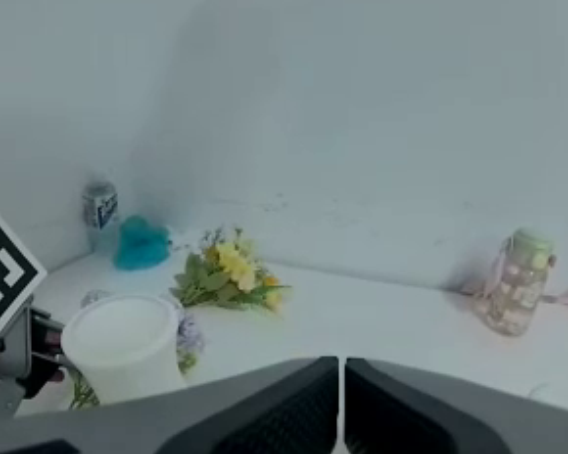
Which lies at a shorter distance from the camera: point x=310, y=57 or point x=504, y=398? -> point x=504, y=398
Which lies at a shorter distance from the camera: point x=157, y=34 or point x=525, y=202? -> point x=525, y=202
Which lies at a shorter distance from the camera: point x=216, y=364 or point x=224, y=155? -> point x=216, y=364
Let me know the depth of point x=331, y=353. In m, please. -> 0.398 m
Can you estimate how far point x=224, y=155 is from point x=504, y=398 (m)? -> 0.634 m
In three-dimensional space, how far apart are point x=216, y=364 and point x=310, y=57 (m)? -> 0.534 m
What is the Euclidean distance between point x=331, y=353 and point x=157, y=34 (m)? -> 0.747 m
